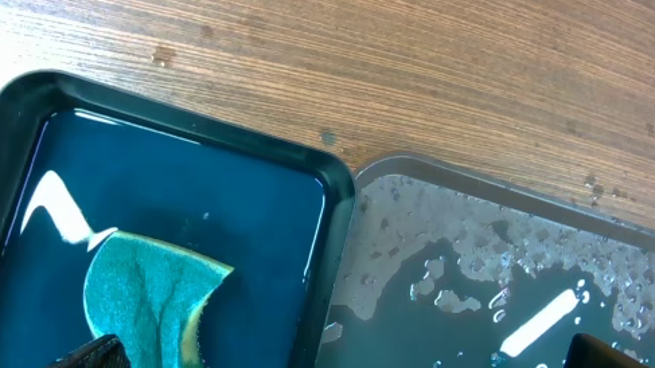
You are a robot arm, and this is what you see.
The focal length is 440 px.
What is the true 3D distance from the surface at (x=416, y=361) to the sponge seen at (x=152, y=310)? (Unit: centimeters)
17.4 cm.
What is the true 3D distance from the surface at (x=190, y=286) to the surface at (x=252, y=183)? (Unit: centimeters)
7.5 cm.
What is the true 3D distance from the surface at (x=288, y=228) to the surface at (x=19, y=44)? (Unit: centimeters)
18.5 cm.
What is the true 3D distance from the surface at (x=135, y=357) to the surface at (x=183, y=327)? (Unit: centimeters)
2.8 cm.
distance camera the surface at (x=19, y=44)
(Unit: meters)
0.257 m.
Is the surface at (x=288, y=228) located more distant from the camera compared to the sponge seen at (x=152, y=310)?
Yes.
